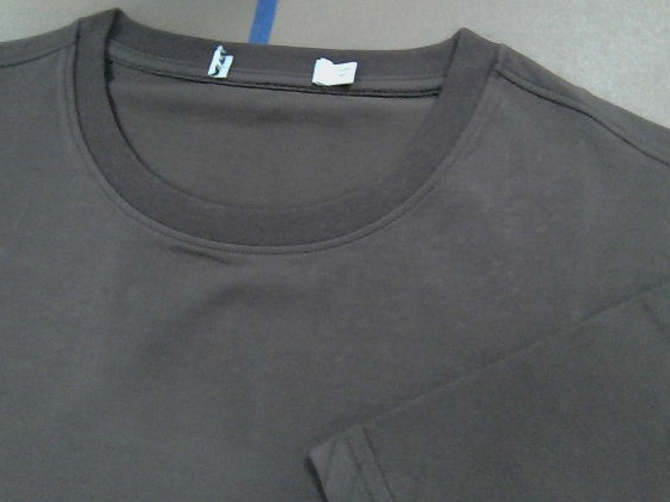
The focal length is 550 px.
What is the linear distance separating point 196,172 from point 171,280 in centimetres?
5.0

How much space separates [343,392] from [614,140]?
151mm

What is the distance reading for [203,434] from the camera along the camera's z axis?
0.212 meters

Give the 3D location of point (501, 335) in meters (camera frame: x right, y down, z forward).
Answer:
(0.064, 0.032, 0.214)

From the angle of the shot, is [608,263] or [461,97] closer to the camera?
[608,263]

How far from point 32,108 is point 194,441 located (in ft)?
0.580

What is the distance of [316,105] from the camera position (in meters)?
0.250

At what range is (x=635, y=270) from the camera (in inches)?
8.47

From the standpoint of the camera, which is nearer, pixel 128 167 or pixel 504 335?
pixel 504 335

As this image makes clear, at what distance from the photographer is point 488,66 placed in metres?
0.245

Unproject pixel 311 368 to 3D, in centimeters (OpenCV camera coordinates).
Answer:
(-0.9, 4.6, 21.6)

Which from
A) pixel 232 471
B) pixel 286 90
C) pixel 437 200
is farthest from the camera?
pixel 286 90

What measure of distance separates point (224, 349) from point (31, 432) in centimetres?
8.3

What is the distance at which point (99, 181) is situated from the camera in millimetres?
249

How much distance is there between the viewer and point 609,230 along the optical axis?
0.221 m

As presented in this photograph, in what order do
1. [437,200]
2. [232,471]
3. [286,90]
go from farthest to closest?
[286,90]
[437,200]
[232,471]

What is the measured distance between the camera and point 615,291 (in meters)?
0.214

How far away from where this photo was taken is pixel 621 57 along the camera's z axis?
0.800 ft

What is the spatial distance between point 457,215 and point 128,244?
0.461ft

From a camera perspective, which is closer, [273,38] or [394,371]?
[394,371]

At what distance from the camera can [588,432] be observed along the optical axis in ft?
0.657

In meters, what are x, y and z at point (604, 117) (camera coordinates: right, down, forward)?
(0.113, -0.056, 0.234)

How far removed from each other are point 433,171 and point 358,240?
4.4 centimetres
